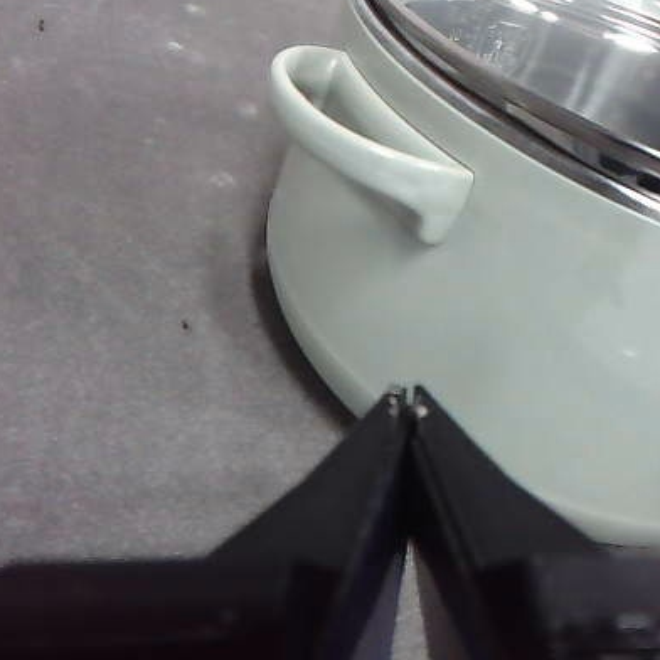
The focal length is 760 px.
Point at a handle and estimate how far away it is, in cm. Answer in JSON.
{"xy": [329, 78], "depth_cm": 24.0}
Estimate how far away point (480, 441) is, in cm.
23.3
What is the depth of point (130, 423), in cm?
25.2
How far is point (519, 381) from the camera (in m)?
0.218
